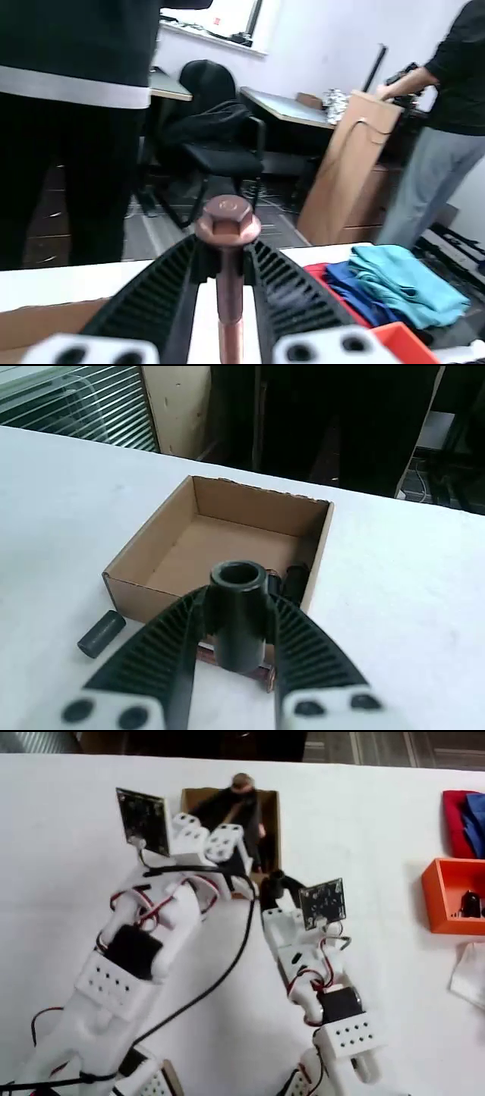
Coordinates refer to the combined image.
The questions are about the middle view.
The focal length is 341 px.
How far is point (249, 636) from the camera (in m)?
0.13
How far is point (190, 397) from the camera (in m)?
1.24
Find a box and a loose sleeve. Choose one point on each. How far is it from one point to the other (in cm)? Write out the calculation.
Box: at (147, 594), depth: about 25.8 cm
Loose sleeve: at (101, 633), depth: about 25.9 cm
Difference in the image plane: about 4.6 cm
Depth difference = 25.9 - 25.8 = 0.1 cm
Straight-line distance = sqrt(difference in the image plane^2 + depth difference^2) = sqrt(4.6^2 + 0.1^2) = 4.6 cm
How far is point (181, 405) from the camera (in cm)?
119.6
